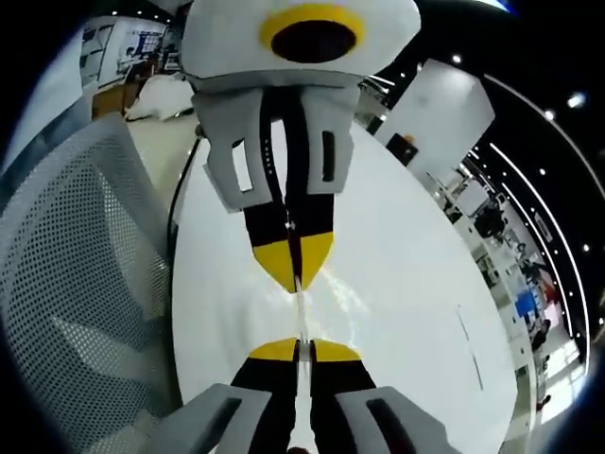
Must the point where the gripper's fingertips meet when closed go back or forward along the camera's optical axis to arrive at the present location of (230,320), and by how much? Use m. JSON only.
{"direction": "forward", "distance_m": 0.048}

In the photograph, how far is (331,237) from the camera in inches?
4.73

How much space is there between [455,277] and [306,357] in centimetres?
62.5

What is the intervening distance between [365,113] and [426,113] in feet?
8.407

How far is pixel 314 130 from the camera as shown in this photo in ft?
0.293

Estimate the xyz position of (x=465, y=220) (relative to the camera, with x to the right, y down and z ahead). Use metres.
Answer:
(1.753, -0.199, 1.623)

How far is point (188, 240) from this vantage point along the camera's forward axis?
205 mm

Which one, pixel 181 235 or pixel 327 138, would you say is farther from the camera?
pixel 181 235

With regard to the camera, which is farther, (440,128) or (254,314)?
(440,128)

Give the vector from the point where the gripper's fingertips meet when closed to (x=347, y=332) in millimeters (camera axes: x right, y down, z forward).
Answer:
(43, 61, 97)

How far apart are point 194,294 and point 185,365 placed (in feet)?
0.240

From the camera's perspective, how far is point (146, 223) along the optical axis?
17.1 centimetres

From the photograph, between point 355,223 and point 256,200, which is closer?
point 256,200

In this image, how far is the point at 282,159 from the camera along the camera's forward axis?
426mm

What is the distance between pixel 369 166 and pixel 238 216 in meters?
0.623

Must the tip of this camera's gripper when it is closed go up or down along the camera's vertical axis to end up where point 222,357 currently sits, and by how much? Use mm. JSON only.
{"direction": "down", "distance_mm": 54}

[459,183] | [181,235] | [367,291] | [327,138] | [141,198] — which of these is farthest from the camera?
[459,183]

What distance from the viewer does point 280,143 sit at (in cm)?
48.4

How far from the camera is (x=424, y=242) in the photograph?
51.9 centimetres

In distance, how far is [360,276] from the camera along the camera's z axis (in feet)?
0.978

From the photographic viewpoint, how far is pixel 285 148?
47.1 centimetres

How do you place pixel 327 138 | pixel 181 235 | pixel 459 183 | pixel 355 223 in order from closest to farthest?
pixel 327 138 → pixel 181 235 → pixel 355 223 → pixel 459 183

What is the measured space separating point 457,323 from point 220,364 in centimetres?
50.9

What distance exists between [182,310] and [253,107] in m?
0.179

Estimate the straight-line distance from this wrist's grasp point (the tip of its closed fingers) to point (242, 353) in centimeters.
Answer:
9.3

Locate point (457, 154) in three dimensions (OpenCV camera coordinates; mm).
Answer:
(2114, -1168, 1950)

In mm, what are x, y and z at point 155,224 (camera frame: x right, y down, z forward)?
(-175, -17, 186)
